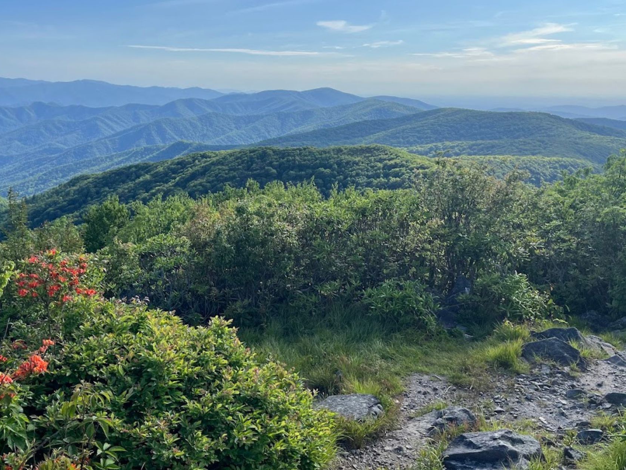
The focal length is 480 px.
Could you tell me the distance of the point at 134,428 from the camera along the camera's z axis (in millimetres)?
3195

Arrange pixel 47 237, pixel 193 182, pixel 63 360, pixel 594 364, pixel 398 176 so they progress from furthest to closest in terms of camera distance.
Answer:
pixel 193 182 > pixel 398 176 > pixel 47 237 > pixel 594 364 > pixel 63 360

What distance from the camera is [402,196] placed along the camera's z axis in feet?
30.7

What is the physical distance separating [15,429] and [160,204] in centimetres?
2695

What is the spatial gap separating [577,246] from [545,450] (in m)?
6.17

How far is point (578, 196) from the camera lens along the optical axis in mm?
11141

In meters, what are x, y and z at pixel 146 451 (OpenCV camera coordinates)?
(-1.14, 1.48, 3.20)

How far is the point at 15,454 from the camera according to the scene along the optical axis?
8.90 feet

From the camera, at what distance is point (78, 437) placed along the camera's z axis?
293cm

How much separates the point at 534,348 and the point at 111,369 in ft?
18.5

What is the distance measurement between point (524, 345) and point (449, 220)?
284cm

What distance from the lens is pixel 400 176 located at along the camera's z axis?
5713cm

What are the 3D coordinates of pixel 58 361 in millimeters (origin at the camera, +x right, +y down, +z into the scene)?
(-1927, 957, 3487)

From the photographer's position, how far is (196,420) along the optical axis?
353 centimetres

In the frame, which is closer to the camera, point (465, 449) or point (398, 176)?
point (465, 449)

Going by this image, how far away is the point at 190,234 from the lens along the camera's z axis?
8.22 m

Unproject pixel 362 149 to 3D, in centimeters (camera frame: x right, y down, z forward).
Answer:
(793, -1403, 7893)

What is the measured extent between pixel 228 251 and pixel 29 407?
4.32 metres

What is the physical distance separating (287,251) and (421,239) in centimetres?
247

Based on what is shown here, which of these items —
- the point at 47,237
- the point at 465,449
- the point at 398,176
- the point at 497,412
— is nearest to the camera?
the point at 465,449

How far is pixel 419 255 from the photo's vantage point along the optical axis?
28.2 ft

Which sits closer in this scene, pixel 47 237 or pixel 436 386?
pixel 436 386
